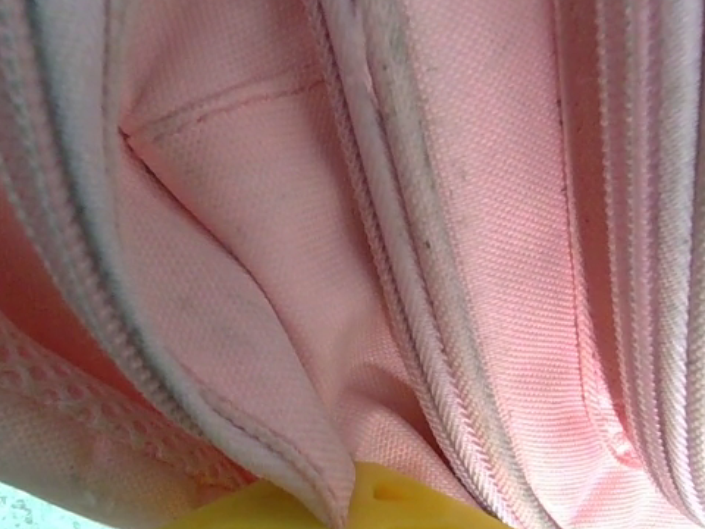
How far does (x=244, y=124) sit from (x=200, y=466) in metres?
0.05

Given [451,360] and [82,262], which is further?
[451,360]

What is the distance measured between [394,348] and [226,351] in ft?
0.09

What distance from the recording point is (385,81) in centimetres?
6.7

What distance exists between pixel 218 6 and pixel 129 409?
2.11 inches

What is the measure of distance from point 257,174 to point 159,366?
27 mm

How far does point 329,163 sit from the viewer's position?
7.6 centimetres

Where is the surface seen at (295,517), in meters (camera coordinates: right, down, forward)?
(-0.007, 0.032, 0.071)

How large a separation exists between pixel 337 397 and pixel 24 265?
0.05 meters

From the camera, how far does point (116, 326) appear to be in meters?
0.06

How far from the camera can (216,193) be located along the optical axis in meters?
0.07

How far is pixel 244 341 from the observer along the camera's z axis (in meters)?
0.07

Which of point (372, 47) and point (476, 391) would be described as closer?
point (372, 47)

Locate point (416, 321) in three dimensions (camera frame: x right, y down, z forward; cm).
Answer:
(0.9, 0.8, 8.1)

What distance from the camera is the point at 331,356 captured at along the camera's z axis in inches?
3.31

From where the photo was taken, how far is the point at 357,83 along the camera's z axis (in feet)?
0.22

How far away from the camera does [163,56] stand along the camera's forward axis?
68 millimetres

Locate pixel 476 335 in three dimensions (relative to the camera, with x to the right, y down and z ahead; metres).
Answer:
(0.018, 0.010, 0.083)

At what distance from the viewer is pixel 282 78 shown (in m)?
0.07

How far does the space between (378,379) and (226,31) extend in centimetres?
5.3
